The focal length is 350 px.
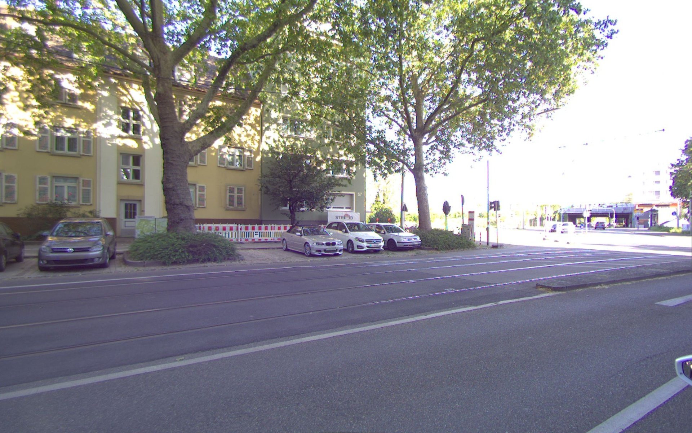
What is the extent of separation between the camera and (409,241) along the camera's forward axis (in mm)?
19212

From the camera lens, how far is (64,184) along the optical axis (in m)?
21.6

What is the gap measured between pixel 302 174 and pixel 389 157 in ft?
21.4

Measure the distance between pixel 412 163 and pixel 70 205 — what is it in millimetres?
21251

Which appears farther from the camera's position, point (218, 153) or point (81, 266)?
point (218, 153)

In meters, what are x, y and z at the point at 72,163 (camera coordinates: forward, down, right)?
(21.67, -3.24, -16.86)

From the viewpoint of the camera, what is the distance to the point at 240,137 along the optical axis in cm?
2723

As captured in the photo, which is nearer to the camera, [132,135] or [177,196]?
[177,196]

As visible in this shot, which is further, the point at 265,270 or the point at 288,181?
the point at 288,181

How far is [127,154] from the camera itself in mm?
23217

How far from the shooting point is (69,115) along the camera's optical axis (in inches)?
850

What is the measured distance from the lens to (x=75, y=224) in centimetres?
1170

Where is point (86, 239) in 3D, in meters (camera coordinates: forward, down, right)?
(11.20, 0.60, -8.27)

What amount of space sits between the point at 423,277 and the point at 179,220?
1012 cm

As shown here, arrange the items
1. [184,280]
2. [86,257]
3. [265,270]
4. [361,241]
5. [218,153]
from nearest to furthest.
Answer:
[184,280] → [265,270] → [86,257] → [361,241] → [218,153]

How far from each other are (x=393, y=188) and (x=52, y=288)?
5892cm

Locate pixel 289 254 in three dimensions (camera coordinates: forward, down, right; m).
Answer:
(15.43, 1.49, -2.55)

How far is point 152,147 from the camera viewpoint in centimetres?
2379

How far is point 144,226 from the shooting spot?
51.4ft

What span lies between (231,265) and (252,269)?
1.46 metres

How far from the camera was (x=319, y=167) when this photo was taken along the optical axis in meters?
30.4

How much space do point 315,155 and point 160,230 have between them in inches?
714

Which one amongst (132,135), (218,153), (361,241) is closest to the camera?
(361,241)
